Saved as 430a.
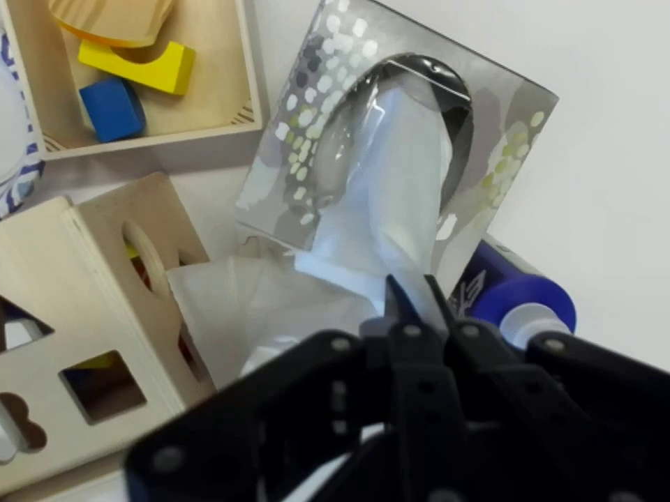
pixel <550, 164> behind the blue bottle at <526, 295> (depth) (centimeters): 12.4
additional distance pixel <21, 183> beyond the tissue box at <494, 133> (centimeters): 9.0
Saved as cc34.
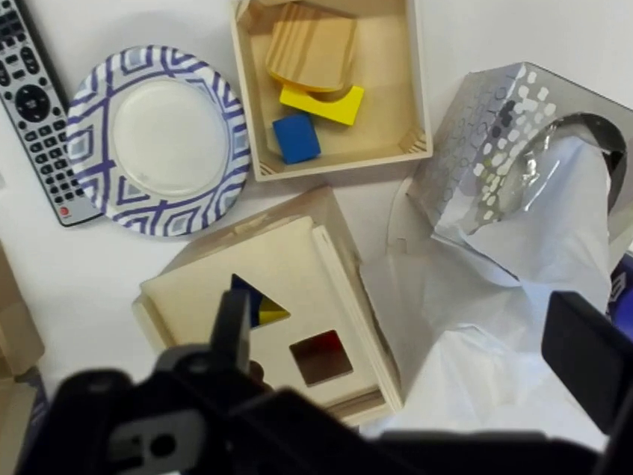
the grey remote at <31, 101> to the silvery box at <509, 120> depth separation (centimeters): 12.1
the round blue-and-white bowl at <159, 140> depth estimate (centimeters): 46.1
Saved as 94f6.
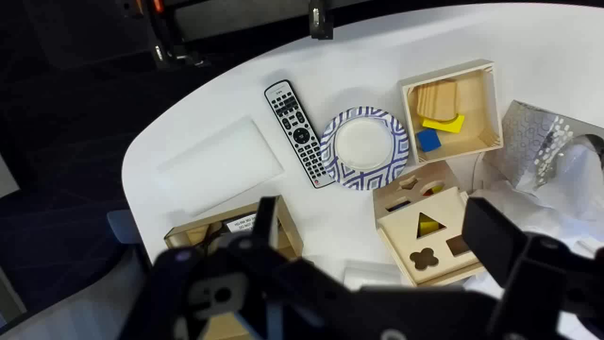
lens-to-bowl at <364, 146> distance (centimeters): 62.7
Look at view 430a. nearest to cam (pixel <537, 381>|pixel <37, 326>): pixel <537, 381>
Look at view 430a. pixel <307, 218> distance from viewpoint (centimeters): 23.0
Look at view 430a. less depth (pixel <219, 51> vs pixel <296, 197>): pixel <296, 197>
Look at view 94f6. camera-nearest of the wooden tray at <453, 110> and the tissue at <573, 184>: tissue
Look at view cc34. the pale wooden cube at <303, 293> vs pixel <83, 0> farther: pixel <83, 0>
